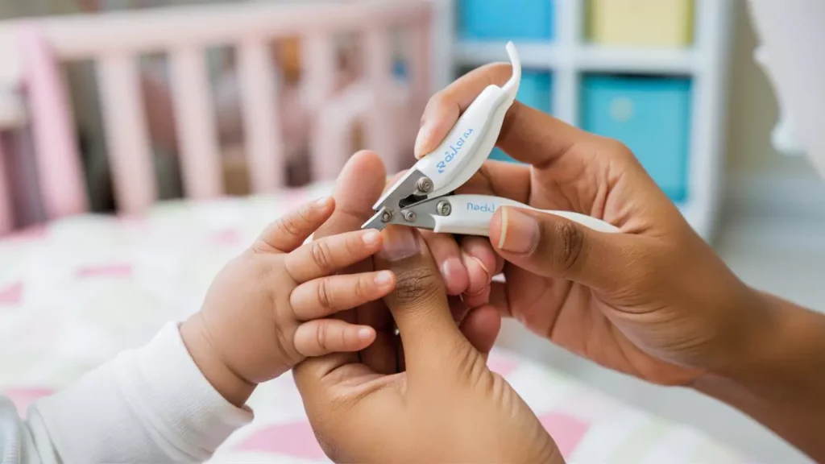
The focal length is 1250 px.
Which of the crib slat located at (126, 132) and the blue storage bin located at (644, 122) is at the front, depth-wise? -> The crib slat.
